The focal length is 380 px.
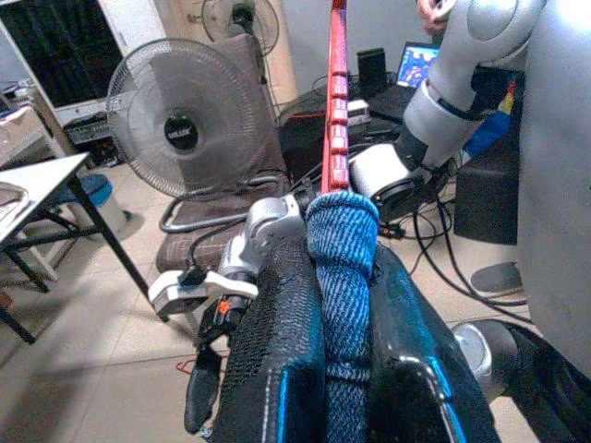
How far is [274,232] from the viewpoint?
0.41 m

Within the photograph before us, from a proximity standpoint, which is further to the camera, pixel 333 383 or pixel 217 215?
pixel 217 215

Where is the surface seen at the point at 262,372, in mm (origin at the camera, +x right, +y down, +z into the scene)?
(-5, 23, 57)

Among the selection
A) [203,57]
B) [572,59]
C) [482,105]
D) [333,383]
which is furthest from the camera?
[203,57]

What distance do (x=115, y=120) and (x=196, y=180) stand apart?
26.6cm

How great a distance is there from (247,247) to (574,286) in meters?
0.30

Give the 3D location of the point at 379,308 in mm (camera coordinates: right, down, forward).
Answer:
(15, 16, 69)

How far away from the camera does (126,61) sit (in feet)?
3.10

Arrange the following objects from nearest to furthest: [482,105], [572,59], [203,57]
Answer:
[572,59]
[482,105]
[203,57]

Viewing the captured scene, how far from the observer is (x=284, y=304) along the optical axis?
6.7 centimetres

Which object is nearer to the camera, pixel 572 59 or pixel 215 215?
pixel 572 59

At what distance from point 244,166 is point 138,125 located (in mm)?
305

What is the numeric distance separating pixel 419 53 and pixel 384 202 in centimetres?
132.7

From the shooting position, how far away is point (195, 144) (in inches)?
39.88

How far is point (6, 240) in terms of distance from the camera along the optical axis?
2.657 ft

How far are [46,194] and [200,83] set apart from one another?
46.0 centimetres

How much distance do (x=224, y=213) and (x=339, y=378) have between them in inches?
43.71

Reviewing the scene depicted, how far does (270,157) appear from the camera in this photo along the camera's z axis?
1.25m

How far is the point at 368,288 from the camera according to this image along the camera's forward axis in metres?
0.08

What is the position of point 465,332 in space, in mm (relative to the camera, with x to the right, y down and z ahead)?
(201, 132, 449)

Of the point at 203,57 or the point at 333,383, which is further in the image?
the point at 203,57

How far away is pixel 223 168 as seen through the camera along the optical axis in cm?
107.4

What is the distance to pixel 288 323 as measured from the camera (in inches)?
2.47
